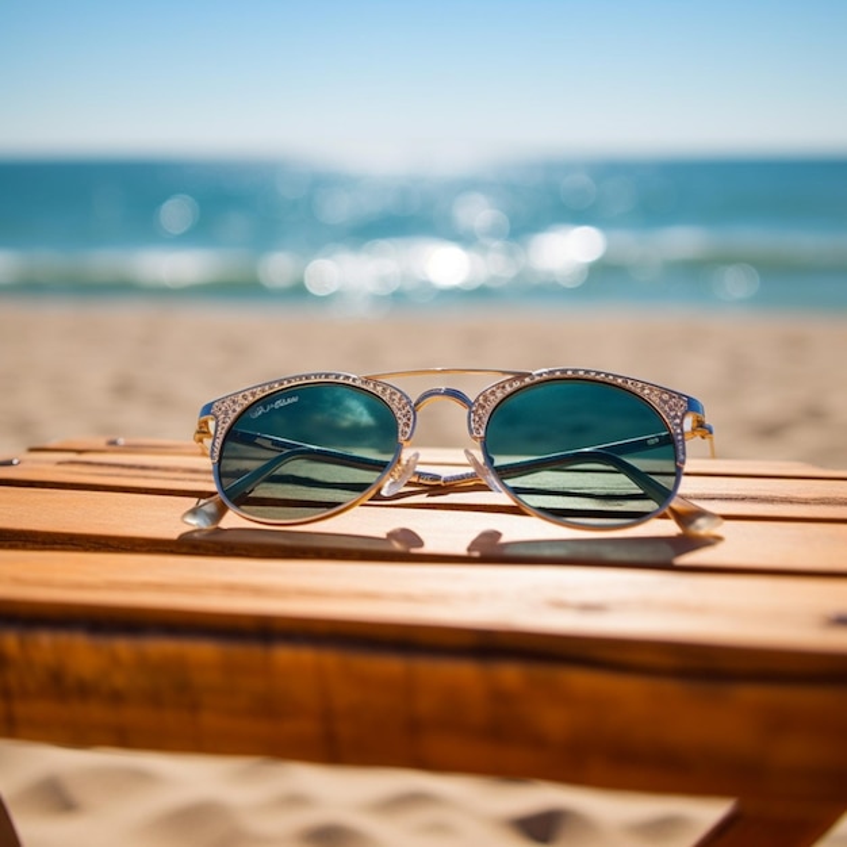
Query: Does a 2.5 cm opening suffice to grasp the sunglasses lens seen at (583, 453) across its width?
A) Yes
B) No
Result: B
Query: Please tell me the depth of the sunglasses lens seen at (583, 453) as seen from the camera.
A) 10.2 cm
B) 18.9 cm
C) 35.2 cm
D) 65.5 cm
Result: C
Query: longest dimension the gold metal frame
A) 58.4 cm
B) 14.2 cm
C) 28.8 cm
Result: B
